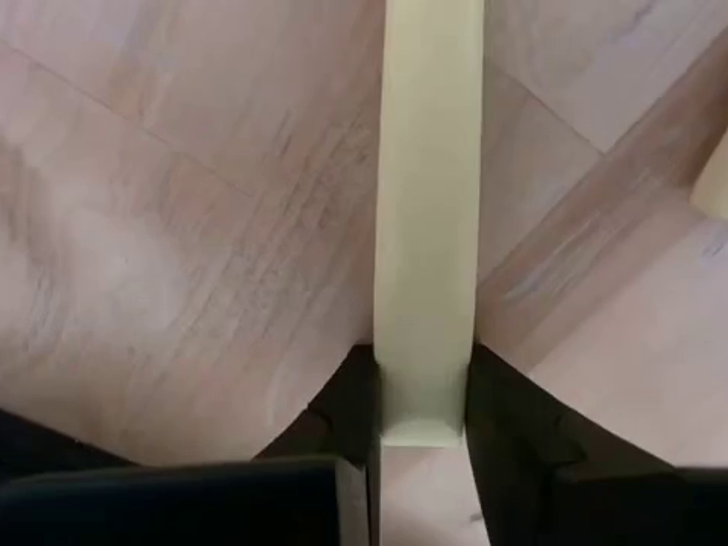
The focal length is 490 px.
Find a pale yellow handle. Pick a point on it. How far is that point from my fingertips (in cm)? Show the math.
Where the fingertips would meet: at (420, 364), depth: about 11.0 cm
Pale yellow handle: at (426, 229), depth: about 8.3 cm
Ahead = object depth - fingertip depth = 8.3 - 11.0 = -2.7 cm
Right of the fingertips: about -0.1 cm
Down from the fingertips: about -2.7 cm
Straight-line distance = sqrt(ahead^2 + right^2 + down^2) = sqrt((-2.7)^2 + (-0.1)^2 + (-2.7)^2) = 3.8 cm
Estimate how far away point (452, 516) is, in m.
0.132
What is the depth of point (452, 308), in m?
0.087
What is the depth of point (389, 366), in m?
0.090
